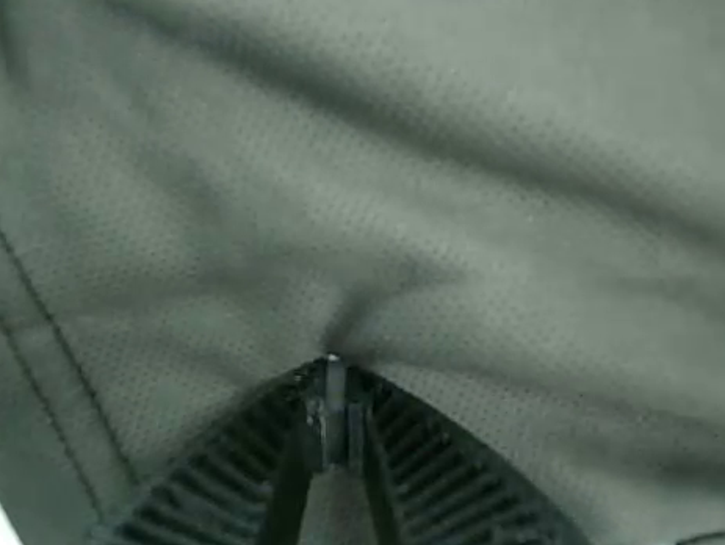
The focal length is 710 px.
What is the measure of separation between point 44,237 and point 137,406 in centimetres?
3.4

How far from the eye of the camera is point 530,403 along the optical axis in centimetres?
12.9

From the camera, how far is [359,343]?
126mm

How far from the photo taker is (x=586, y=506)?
0.137 m

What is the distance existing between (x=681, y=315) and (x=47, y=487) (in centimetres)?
12.2

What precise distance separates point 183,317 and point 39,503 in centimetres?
4.6

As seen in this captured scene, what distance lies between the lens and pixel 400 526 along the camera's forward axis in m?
0.087

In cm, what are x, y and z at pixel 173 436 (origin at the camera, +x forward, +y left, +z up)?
(12.9, 3.4, -3.0)

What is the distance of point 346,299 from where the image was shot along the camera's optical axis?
0.406 feet

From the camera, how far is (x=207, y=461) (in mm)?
99

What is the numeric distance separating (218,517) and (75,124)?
0.232 feet

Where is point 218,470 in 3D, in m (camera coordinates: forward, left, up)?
(0.098, 0.020, -0.027)

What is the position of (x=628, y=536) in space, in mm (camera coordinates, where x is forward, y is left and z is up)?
(140, -53, -53)

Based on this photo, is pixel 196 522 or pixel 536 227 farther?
pixel 536 227

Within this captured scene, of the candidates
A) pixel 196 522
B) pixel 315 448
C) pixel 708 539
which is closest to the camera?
pixel 196 522

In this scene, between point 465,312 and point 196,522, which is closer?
point 196,522

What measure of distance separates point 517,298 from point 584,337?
0.015m

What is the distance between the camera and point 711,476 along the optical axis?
0.462 ft

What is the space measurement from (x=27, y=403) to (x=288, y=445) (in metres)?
0.058

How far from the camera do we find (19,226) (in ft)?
0.404

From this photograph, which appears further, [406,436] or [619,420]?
[619,420]

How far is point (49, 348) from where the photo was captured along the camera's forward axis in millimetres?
129

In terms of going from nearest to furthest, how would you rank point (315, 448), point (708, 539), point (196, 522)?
point (196, 522), point (315, 448), point (708, 539)
